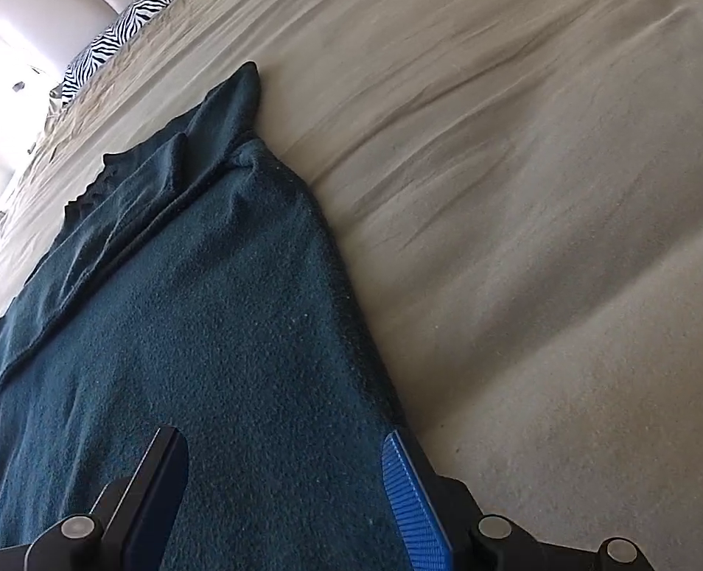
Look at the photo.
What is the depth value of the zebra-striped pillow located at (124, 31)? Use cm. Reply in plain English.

Looking through the camera, the zebra-striped pillow located at (124, 31) is about 139.9 cm away.

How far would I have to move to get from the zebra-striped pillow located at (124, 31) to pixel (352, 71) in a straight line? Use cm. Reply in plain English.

The zebra-striped pillow located at (124, 31) and pixel (352, 71) are 156.1 cm apart.

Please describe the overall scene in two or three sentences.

A dark blue-green piece of fabric, folded over near its far end, lies on a wrinkled beige sheet. The two fingers of a gripper are visible at the bottom of the view, and an item with a black-and-white striped pattern appears in the upper left, near a bright area.

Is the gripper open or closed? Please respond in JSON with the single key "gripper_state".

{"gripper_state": "open"}

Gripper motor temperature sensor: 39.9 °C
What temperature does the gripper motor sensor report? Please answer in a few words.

39.9 °C

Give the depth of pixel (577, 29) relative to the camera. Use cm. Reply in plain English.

The camera sees pixel (577, 29) at a depth of 24.7 cm.

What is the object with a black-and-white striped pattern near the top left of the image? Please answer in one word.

Pillow

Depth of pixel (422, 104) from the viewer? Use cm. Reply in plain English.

The estimated depth of pixel (422, 104) from the camera is 28.6 cm.

